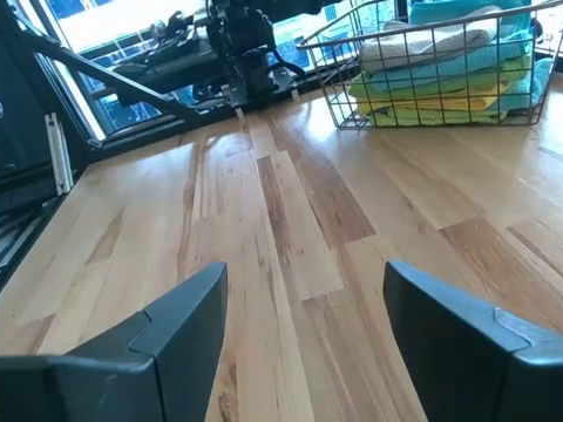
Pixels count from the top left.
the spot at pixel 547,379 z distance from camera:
5 centimetres
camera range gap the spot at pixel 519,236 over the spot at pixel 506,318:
21 centimetres
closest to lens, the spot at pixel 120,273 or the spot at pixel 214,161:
the spot at pixel 120,273
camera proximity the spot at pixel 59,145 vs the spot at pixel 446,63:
the spot at pixel 446,63
